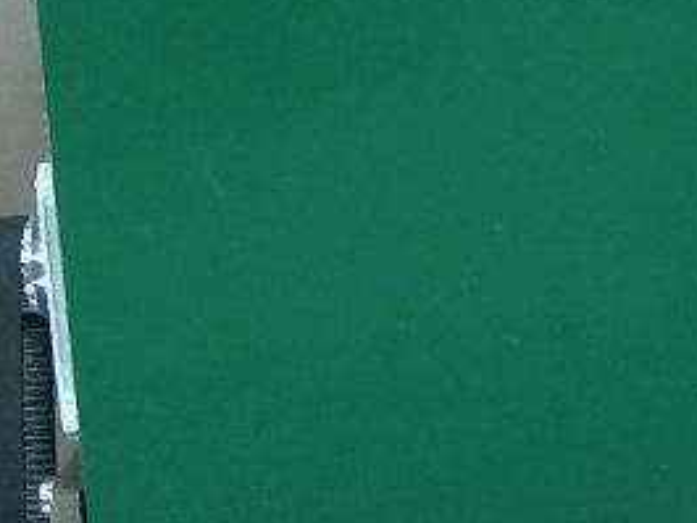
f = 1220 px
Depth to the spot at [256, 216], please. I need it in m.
It's 0.203m away.

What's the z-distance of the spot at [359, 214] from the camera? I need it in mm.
203mm.

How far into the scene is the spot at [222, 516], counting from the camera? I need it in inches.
Roughly 8.5in from the viewpoint.

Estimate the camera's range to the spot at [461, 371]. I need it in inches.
8.2in or so.

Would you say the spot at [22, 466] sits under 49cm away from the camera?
yes

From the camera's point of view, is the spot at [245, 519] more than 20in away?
no

